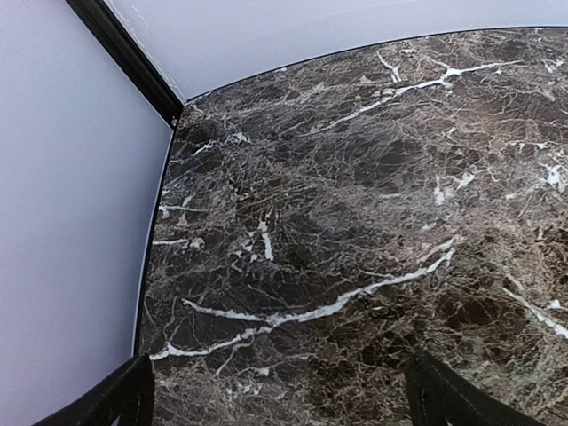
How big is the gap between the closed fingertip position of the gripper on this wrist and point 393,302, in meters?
0.132

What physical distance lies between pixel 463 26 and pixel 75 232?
0.550m

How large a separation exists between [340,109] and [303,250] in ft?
0.522

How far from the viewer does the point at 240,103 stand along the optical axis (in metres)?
0.370

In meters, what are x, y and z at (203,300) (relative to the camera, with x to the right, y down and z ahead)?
(-0.063, 0.074, 0.251)

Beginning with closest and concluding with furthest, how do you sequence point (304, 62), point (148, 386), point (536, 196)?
point (148, 386) < point (536, 196) < point (304, 62)

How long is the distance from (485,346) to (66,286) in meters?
0.352

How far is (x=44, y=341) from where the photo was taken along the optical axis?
202 mm

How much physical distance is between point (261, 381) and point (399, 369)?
0.324ft

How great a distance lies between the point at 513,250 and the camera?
178 mm

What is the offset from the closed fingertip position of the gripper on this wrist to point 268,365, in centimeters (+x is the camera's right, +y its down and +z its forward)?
(-0.8, 5.7, 11.3)

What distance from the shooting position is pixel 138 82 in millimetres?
389

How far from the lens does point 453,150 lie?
0.235 m

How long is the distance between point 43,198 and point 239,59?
31.3 centimetres

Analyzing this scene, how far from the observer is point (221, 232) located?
27.9cm

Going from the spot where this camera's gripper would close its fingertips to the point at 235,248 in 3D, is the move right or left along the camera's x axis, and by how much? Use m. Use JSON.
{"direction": "left", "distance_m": 0.038}

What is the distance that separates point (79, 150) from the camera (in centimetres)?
28.4

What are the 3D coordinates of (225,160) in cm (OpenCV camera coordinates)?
(-5.5, -5.8, 32.5)

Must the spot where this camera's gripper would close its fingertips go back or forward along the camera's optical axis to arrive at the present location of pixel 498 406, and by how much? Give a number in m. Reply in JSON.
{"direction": "back", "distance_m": 0.040}

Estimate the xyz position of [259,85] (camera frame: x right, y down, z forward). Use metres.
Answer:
(-0.022, -0.167, 0.375)

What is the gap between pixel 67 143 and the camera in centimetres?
26.9

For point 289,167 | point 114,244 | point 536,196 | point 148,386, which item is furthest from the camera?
point 114,244

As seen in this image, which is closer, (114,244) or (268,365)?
(268,365)

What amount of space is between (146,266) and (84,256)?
0.231 feet

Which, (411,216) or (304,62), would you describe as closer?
(411,216)

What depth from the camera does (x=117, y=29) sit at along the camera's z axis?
324 millimetres

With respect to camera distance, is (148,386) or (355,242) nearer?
(148,386)
